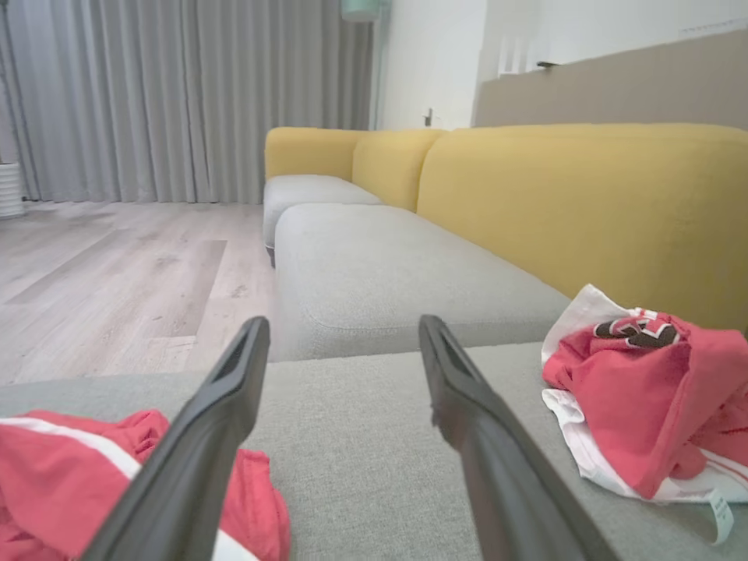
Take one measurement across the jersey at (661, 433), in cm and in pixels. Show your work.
Physical span ≈ 13.2 cm
Edges: (630, 497), (713, 329)
Span in the image = √((713 − 630)² + (497 − 329)²) = 187 px
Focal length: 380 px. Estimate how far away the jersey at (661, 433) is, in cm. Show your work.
Depth = focal length × physical span / span in the image = 380 × 13.2 / 187 = 26.8 cm
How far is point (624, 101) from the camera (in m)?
1.016
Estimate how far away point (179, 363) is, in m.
1.062
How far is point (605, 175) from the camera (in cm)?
73.3
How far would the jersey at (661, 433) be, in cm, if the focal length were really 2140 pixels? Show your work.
Depth = focal length × physical span / span in the image = 2140 × 13.2 / 187 = 151.1 cm
